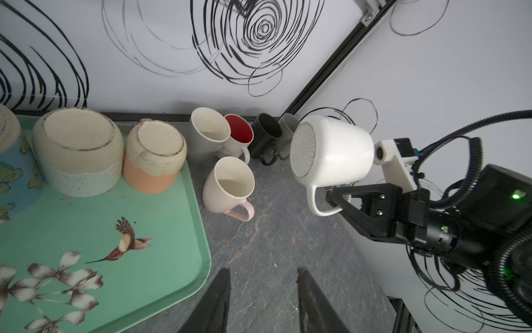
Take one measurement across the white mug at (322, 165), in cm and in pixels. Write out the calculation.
Physical span ≈ 10.3 cm
Opposite edges: (290, 155), (361, 178)
Span in pixels = √((361 - 290)² + (178 - 155)²) = 75 px
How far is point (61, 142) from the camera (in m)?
0.22
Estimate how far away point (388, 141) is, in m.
0.28
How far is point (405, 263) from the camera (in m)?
0.59
